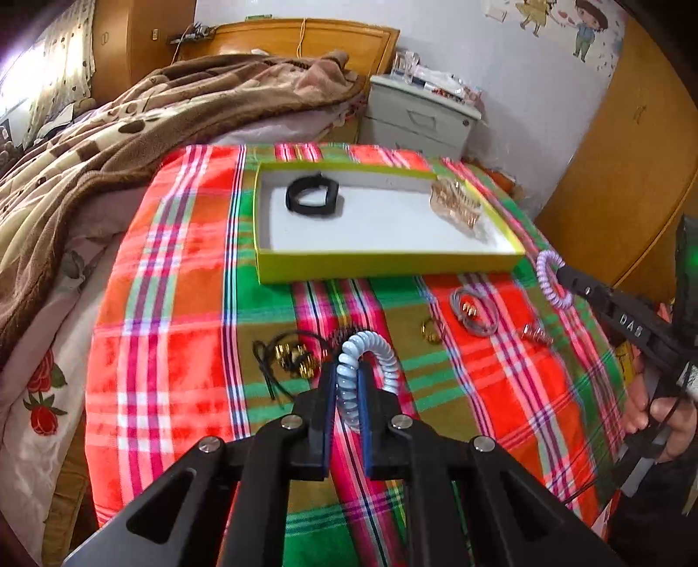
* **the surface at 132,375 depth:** 13.4cm
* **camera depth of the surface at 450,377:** 18.3cm
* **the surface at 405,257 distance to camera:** 20.6cm
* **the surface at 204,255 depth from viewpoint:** 20.6cm
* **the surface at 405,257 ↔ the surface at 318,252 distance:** 6.9cm
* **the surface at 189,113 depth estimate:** 36.3cm
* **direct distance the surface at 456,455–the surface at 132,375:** 19.0cm
